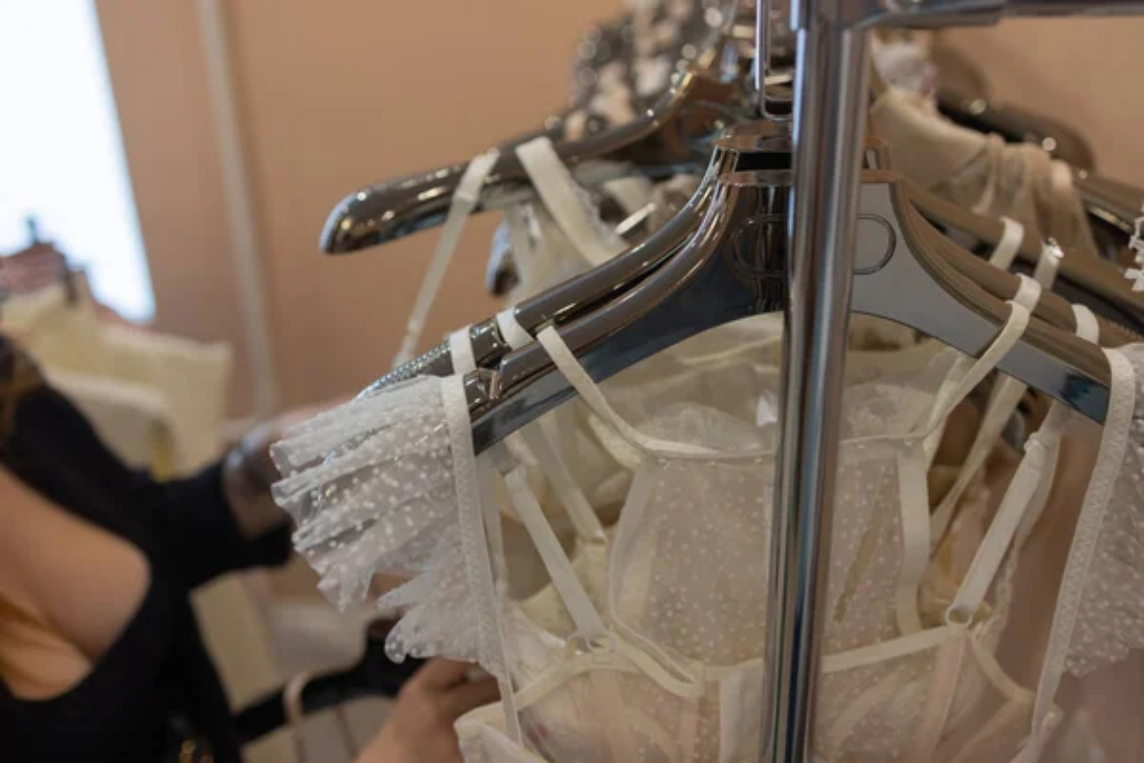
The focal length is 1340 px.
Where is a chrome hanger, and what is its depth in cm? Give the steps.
Position in the image: (689, 220)
Opposite edges: (363, 391), (1106, 266)
Apparent span = √((1106 − 363)² + (391 − 266)²) = 753 px
Actual span ≈ 39.6 cm
Depth = focal length × actual span ÷ apparent span = 1340 × 39.6 ÷ 753 = 70.5 cm
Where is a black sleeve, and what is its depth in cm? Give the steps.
Position in the image: (208, 529)
Opposite edges: (143, 491), (277, 565)
Apparent span = √((277 − 143)² + (565 − 491)²) = 153 px
Actual span ≈ 15.8 cm
Depth = focal length × actual span ÷ apparent span = 1340 × 15.8 ÷ 153 = 138.4 cm
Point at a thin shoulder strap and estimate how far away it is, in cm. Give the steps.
Position in the image: (1089, 527)
Opposite edges: (1036, 737), (1127, 359)
Apparent span = √((1127 − 1036)² + (737 − 359)²) = 389 px
Actual span ≈ 20.4 cm
Depth = focal length × actual span ÷ apparent span = 1340 × 20.4 ÷ 389 = 70.3 cm
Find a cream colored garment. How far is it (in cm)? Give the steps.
Position in the image: (982, 170)
Opposite edges: (870, 109), (1095, 245)
Apparent span = √((1095 − 870)² + (245 − 109)²) = 263 px
Actual span ≈ 17.7 cm
Depth = focal length × actual span ÷ apparent span = 1340 × 17.7 ÷ 263 = 90.2 cm
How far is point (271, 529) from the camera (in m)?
1.414
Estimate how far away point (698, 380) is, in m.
0.848
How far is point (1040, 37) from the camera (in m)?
1.307
